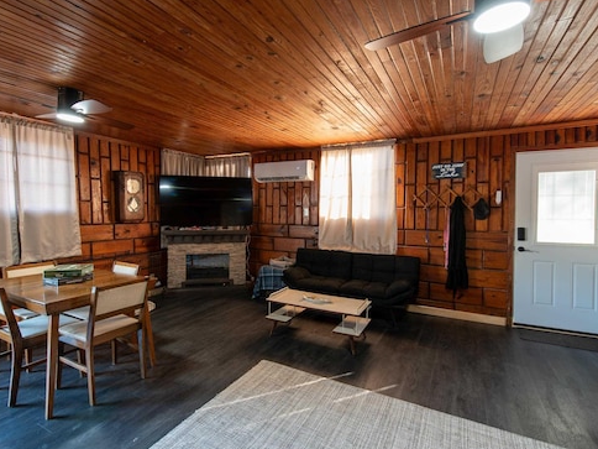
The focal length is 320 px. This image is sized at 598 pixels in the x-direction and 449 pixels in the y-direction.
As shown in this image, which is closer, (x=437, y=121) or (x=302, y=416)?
(x=302, y=416)

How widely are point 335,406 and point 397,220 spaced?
301 cm

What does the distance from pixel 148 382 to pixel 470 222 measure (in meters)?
4.14

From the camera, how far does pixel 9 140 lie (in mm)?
3498

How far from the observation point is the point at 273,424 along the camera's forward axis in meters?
2.11

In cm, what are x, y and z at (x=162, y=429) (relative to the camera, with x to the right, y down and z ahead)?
(-88, 131, 204)

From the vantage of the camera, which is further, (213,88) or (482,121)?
(482,121)

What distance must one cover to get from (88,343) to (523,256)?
4.68 metres

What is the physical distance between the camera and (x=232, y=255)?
5656 millimetres

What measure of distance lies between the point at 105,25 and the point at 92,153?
317 cm

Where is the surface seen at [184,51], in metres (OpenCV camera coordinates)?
(-0.77, -1.16, 2.08)

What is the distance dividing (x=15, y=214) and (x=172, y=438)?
10.8 feet

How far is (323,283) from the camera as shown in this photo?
171 inches

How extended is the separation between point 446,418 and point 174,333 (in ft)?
9.12

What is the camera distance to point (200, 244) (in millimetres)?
5523

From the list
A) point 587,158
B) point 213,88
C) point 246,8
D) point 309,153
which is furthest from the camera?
point 309,153

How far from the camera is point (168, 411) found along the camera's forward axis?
2234 millimetres

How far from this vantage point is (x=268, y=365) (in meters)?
2.90

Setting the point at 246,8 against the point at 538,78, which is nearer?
the point at 246,8

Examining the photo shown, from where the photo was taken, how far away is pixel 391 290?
3.99 metres

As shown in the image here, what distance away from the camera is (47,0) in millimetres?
1566

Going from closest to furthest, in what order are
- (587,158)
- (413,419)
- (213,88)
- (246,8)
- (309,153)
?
(246,8) < (413,419) < (213,88) < (587,158) < (309,153)

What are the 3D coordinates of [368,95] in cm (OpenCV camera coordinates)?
(64, -119, 290)
